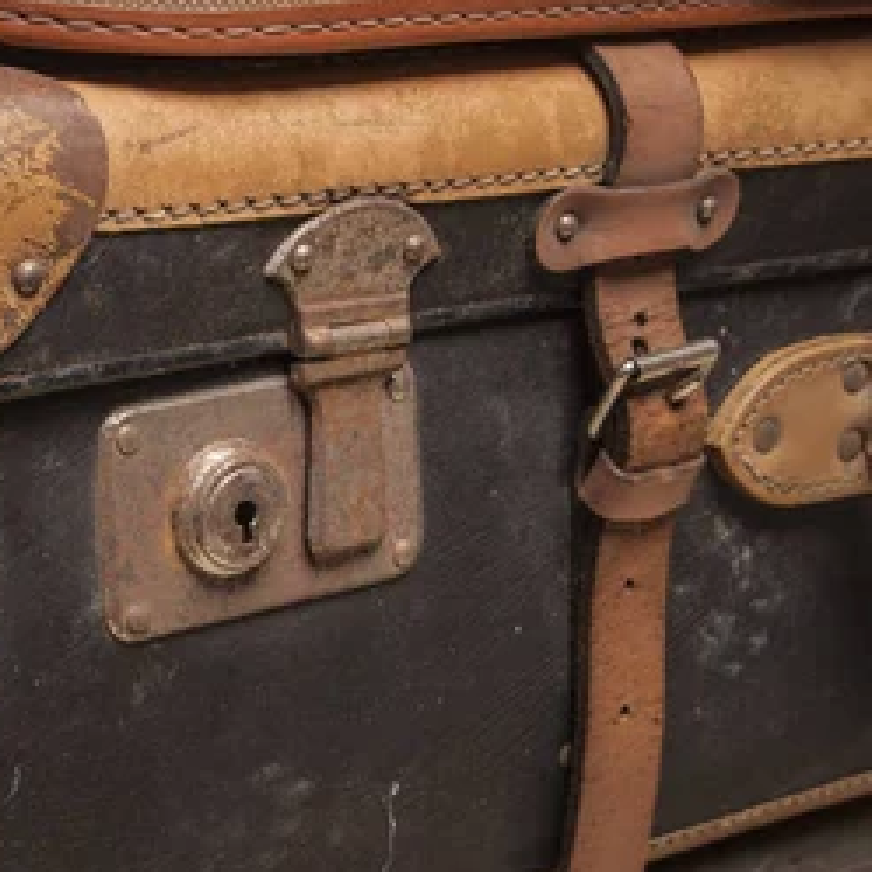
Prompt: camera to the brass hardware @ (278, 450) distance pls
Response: Approximately 70.9 centimeters.

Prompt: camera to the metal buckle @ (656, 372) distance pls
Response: Approximately 74.3 centimeters.

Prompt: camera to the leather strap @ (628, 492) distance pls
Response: Approximately 75.1 centimeters.

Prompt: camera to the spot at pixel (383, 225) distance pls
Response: Approximately 70.5 centimeters.

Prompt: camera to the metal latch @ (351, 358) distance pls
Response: Approximately 70.9 centimeters.

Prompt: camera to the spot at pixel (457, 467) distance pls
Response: Approximately 74.0 centimeters.

